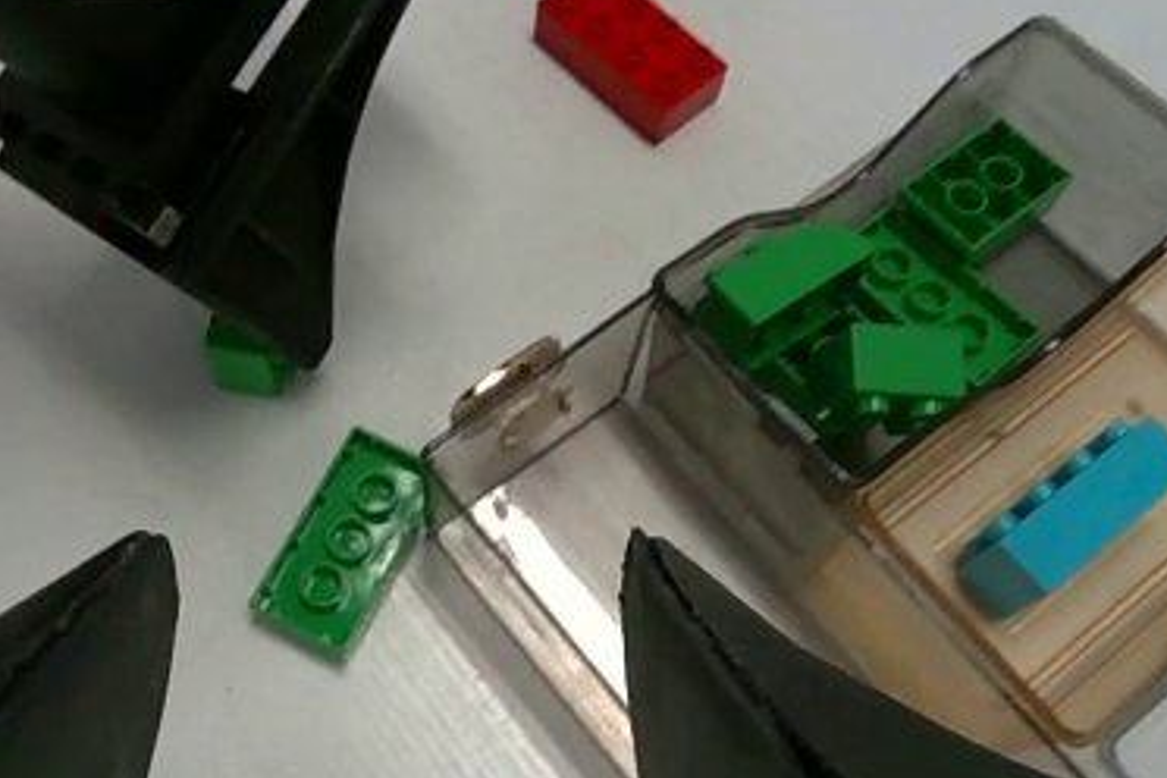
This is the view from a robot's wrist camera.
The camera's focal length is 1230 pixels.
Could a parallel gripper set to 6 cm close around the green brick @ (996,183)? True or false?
true
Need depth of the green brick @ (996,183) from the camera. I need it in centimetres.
about 40.2 cm
